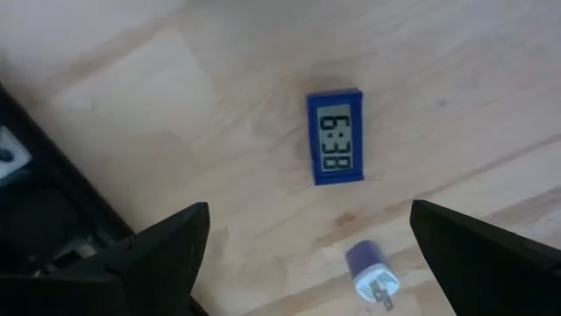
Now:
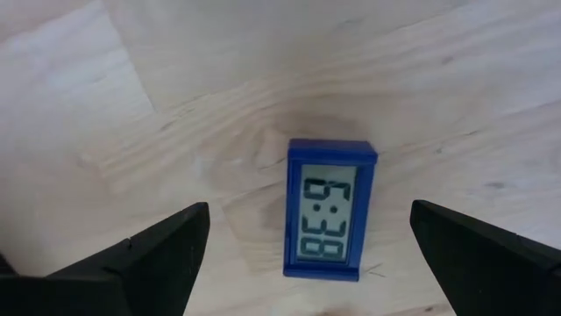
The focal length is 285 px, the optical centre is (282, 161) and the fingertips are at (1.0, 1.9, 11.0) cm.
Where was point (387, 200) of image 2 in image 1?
[375, 126]
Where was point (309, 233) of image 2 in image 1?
[328, 153]
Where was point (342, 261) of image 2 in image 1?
[351, 169]
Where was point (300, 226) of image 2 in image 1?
[321, 149]
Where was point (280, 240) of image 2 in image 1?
[307, 165]
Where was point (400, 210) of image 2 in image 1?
[384, 131]
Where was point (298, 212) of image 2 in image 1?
[318, 140]
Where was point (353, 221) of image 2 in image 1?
[354, 140]
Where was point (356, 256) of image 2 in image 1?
[359, 164]
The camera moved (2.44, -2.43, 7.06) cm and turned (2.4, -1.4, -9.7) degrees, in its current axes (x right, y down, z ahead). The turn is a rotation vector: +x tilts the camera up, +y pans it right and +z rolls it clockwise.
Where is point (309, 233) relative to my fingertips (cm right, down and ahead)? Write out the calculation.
Same point in image 1: (328, 153)
Lens distortion: small
Corrected for the turn = (328, 153) rotated by (-2.4, 1.4, 9.7) degrees = (335, 173)
Shift in y = 173 - 233 = -60 px
Pixels from centre = 173 - 161 = 12 px
Depth = (focal length * move down - pixels from centre * move ahead) / shift = (285 * (-2.43) - 12 * 7.06) / (-60) = (-692.55 - 84.72) / (-60) = -777.27 / (-60) = 13.0 cm
Right of the camera = (x - centre x) * depth / focal length = (309 - 282) * 13.0 / 285 = 1.2 cm
Down from the camera = (y - centre y) * depth / focal length = (233 - 161) * 13.0 / 285 = 3.3 cm
From the fingertips = (right, down, depth) - fingertips = (1.2, 3.3, 13.0) - (1.0, 1.9, 11.0) = (0.2, 1.4, 2.0) cm
Would closing now pinch that exact spot? no
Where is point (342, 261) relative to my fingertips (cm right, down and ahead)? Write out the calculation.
Same point in image 1: (351, 169)
Lens distortion: small
Corrected for the turn = (351, 169) rotated by (-2.4, 1.4, 9.7) degrees = (355, 193)
Shift in y = 193 - 261 = -68 px
Pixels from centre = 193 - 161 = 32 px
Depth = (focal length * move down - pixels from centre * move ahead) / shift = (285 * (-2.43) - 32 * 7.06) / (-68) = (-692.55 - 225.92) / (-68) = -918.47 / (-68) = 13.5 cm
Right of the camera = (x - centre x) * depth / focal length = (342 - 282) * 13.5 / 285 = 2.8 cm
Down from the camera = (y - centre y) * depth / focal length = (261 - 161) * 13.5 / 285 = 4.7 cm
From the fingertips = (right, down, depth) - fingertips = (2.8, 4.7, 13.5) - (1.0, 1.9, 11.0) = (1.8, 2.8, 2.5) cm
Would closing now pinch that exact spot? no
